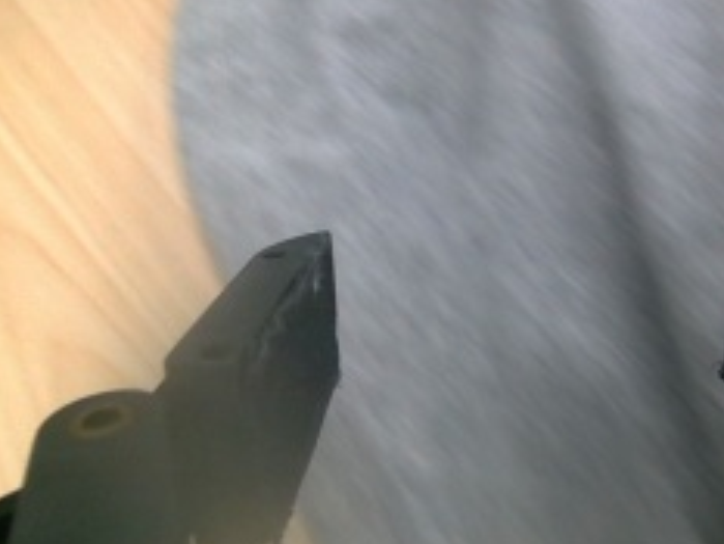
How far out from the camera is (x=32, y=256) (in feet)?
0.573

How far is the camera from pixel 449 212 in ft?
0.526

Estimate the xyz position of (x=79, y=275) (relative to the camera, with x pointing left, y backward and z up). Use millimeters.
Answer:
(64, -170, 0)

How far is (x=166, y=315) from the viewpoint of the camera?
0.161m

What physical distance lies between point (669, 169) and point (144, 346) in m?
0.129

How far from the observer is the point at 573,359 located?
0.455 feet

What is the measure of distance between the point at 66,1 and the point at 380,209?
0.127 metres

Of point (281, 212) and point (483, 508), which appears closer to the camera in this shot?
point (483, 508)

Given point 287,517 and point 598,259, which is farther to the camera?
point 598,259

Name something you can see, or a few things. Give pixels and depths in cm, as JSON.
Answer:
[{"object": "blurred grey shorts", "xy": [563, 101], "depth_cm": 17.0}]

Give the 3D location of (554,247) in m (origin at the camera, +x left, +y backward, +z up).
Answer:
(-0.045, -0.152, 0.006)

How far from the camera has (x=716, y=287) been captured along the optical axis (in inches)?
5.51

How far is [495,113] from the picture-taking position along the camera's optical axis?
17.2 centimetres

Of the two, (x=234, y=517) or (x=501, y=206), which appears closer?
(x=234, y=517)

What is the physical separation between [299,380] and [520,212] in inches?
3.38

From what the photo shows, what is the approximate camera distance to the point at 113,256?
0.560 ft

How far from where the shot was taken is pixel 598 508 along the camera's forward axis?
12.5 cm

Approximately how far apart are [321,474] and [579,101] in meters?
0.111
